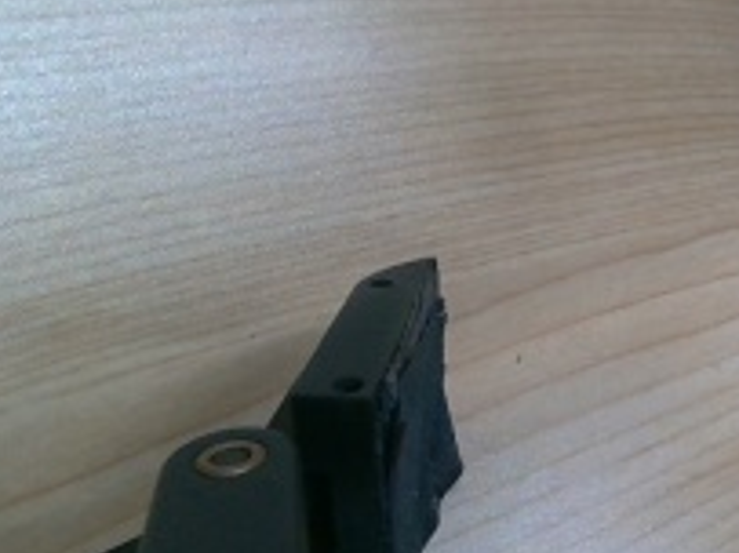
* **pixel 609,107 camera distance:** 14.6 cm.
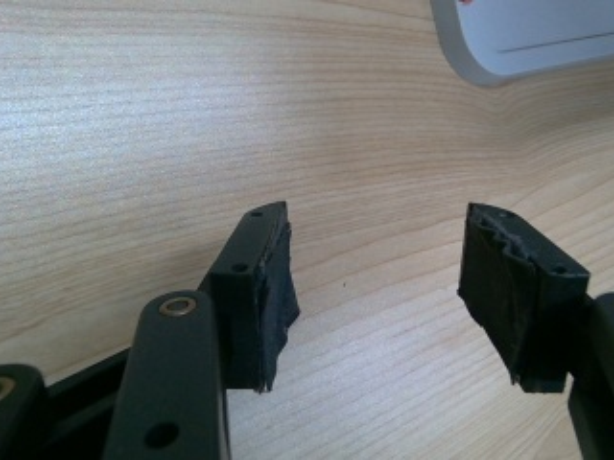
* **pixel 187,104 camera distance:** 12.4 cm.
